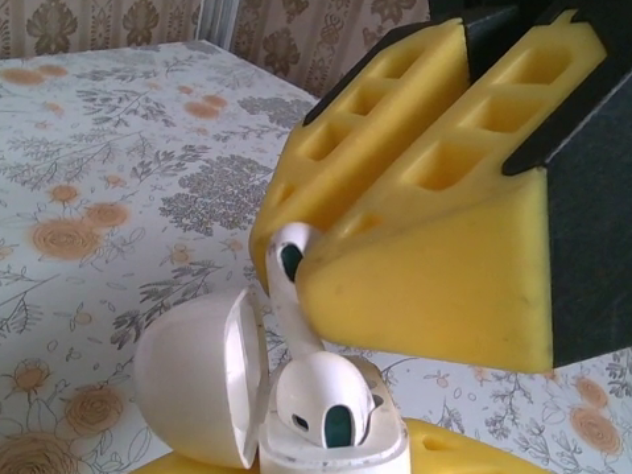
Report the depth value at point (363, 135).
Its depth is about 3.8 in.
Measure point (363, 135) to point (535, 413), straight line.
My estimate is 13.0 in.
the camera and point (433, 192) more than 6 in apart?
no
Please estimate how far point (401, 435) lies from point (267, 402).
approx 0.7 in
